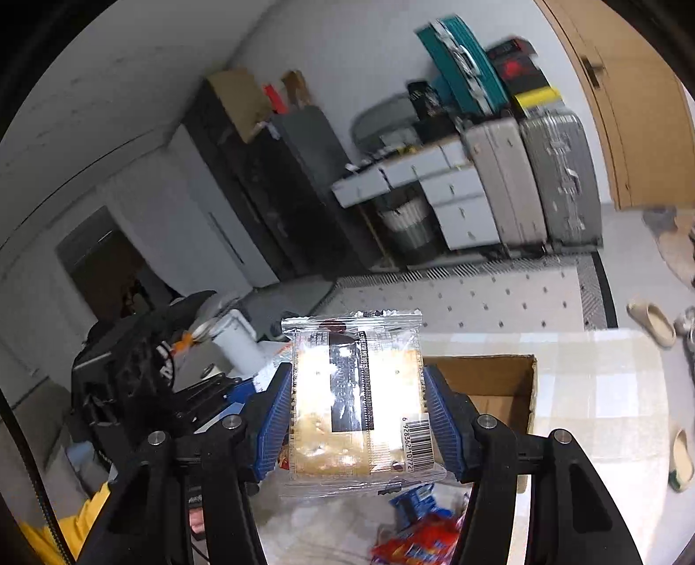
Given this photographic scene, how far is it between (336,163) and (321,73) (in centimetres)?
90.3

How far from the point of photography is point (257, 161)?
2.19 metres

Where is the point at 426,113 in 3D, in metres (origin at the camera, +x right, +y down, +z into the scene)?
(0.451, -1.003, 1.320)

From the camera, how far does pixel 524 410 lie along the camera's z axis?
0.31m

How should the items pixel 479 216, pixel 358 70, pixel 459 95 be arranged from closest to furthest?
pixel 459 95, pixel 479 216, pixel 358 70

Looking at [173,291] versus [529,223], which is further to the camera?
[173,291]

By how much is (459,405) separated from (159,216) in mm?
3810

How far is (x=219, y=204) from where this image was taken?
2976mm

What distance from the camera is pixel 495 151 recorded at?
3.882ft

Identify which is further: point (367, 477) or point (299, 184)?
point (299, 184)

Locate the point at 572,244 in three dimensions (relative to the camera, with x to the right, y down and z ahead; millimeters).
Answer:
(1311, -254, 1168)

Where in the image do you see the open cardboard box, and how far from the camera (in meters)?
(492, 390), 0.361 meters

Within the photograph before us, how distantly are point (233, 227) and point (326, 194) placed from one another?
1616mm

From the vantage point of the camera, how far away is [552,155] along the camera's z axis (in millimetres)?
985

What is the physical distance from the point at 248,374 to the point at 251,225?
7.280 feet

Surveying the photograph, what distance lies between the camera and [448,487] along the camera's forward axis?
0.934 feet

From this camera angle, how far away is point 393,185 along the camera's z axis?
5.521ft

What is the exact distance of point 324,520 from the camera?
1.041 ft
